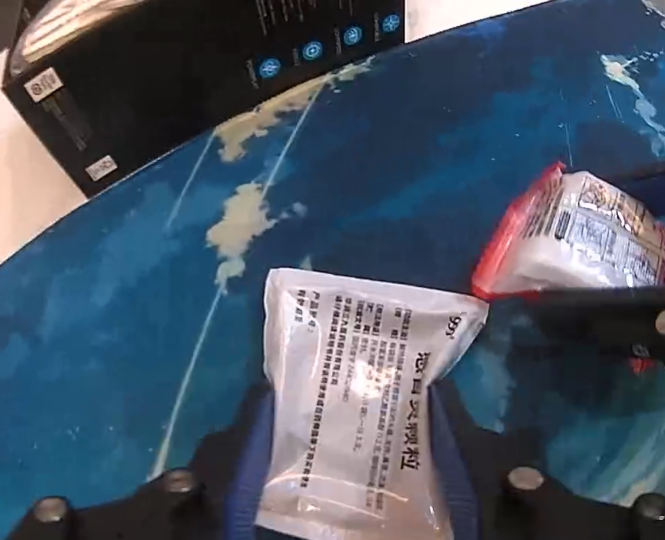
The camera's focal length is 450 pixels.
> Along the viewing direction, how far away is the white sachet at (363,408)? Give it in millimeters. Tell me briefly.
Roughly 122 mm from the viewpoint.
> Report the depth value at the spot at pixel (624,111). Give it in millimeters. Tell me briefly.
Around 174 mm.
